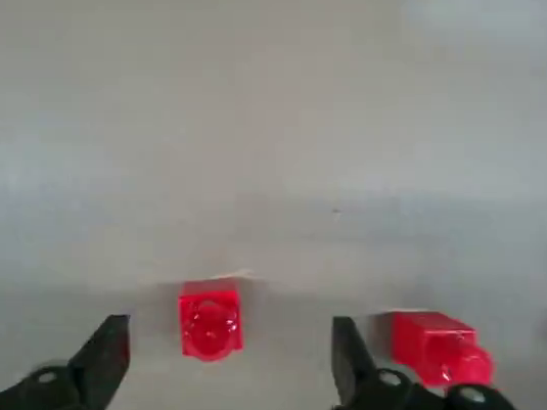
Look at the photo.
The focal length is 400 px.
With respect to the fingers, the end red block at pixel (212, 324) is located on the left.
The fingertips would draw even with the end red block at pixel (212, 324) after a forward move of 3.7 centimeters.
